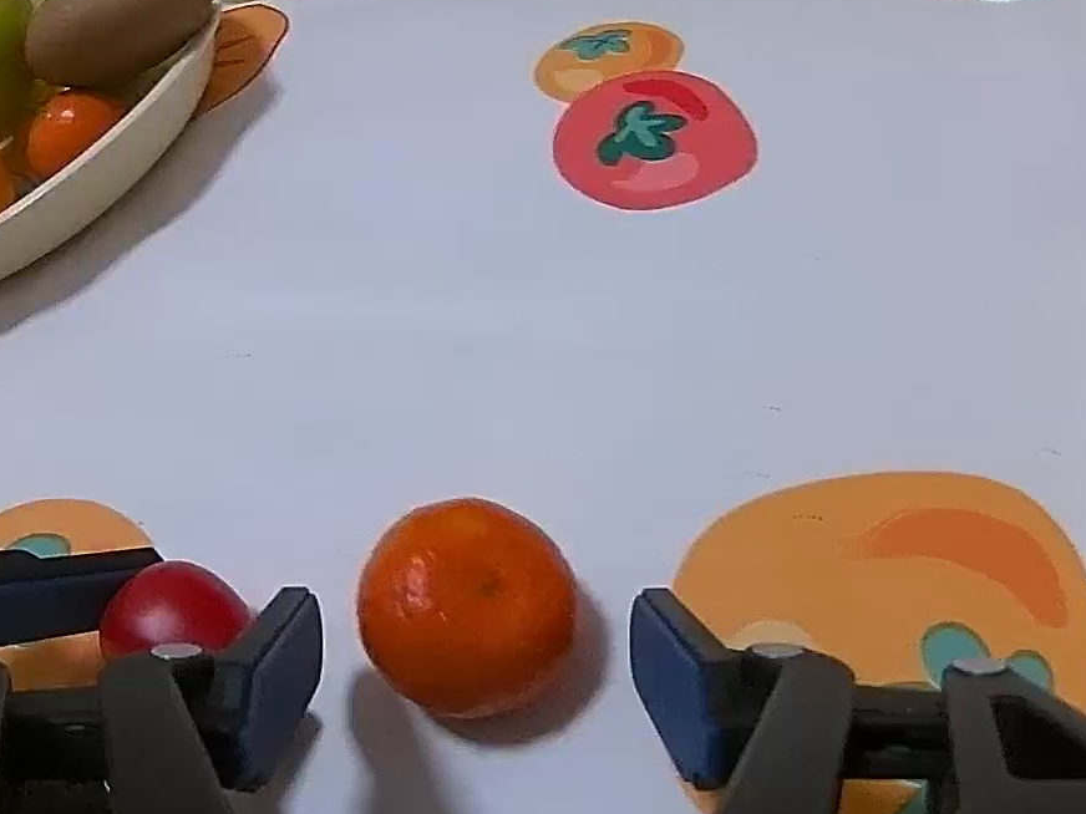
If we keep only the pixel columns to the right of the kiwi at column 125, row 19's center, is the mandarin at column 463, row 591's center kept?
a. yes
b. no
a. yes
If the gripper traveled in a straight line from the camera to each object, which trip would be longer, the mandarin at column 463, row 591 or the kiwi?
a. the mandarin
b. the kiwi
b. the kiwi
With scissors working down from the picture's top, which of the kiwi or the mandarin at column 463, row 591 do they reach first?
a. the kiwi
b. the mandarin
a. the kiwi
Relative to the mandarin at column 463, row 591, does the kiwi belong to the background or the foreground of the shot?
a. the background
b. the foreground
a. the background
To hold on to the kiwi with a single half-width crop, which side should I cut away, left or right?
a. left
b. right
b. right
